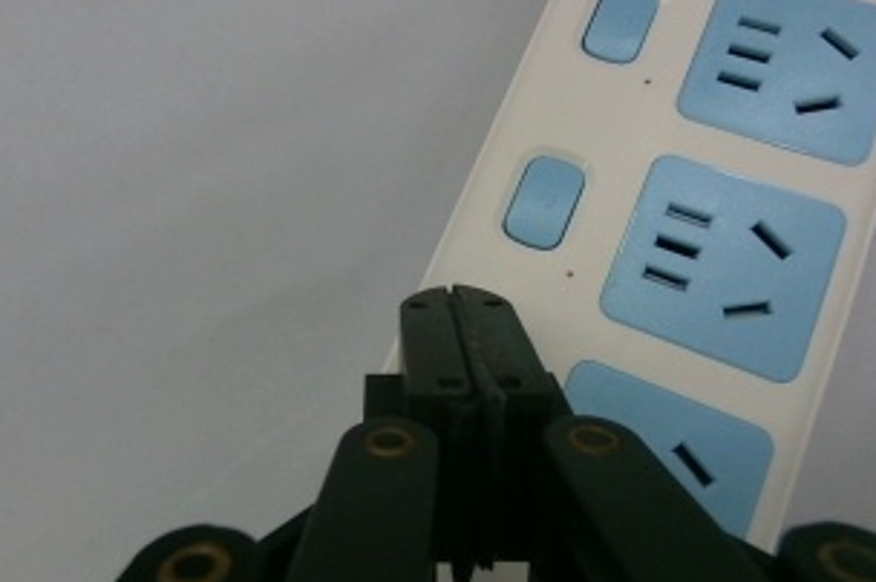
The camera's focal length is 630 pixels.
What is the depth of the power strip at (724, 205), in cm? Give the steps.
Actual size ≈ 6.9 cm
Opposite edges: (491, 130), (864, 251)
Size in the image = √((864 - 491)² + (251 - 130)²) = 392 px
Distance from the camera = focal length × actual size / size in the image = 630 × 6.9 / 392 = 11.1 cm
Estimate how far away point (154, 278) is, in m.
0.16
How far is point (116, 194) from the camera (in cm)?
16.8
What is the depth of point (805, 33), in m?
0.12
